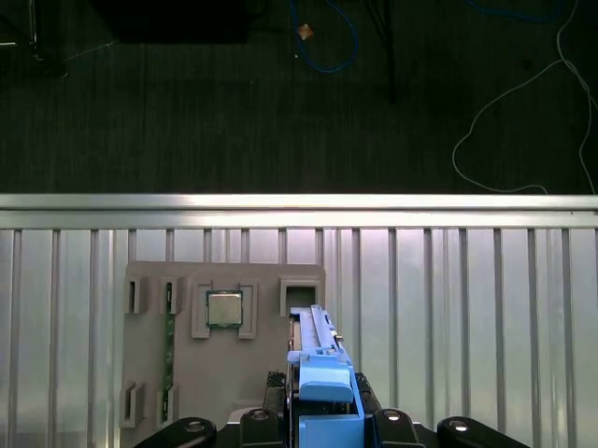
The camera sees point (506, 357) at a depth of 0.40 meters.
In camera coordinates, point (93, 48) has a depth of 1.20 meters.
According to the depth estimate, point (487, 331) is 0.40 meters from the camera.
